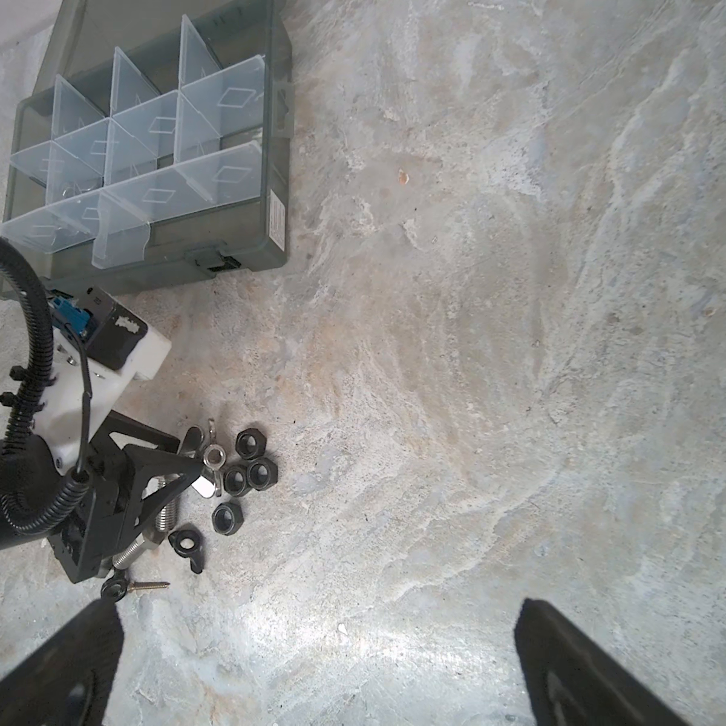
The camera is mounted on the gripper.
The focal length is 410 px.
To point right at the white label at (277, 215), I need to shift 1.0 inches to the left and 2.4 inches up.
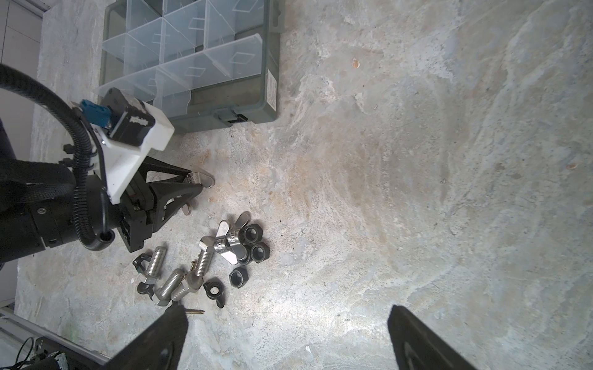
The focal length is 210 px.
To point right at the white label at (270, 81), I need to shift 0.6 inches to the left and 3.7 inches up.
